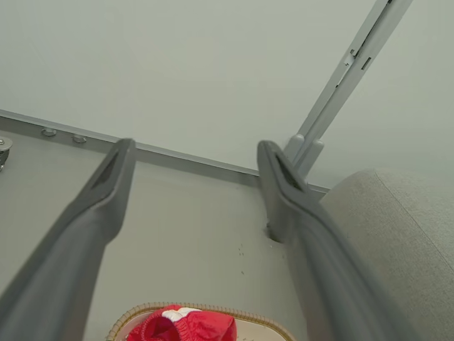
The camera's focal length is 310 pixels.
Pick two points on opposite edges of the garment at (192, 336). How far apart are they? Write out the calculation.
Actual size ≈ 16.2 cm
Edges: (128, 336), (236, 336)
Apparent size = 236 - 128 = 108 px
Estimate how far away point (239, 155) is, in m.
0.90
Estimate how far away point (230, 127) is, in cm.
84.9
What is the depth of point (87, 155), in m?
0.86
